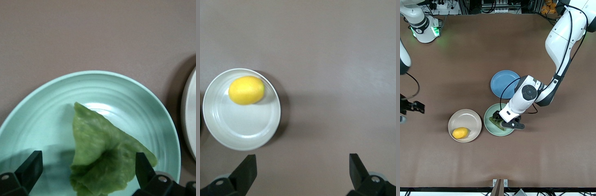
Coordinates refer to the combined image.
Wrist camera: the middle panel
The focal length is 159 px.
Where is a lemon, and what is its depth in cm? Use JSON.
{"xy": [246, 90], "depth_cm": 33.4}
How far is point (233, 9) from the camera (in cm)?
39.5
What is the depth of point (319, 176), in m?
0.39
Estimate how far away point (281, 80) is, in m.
0.39
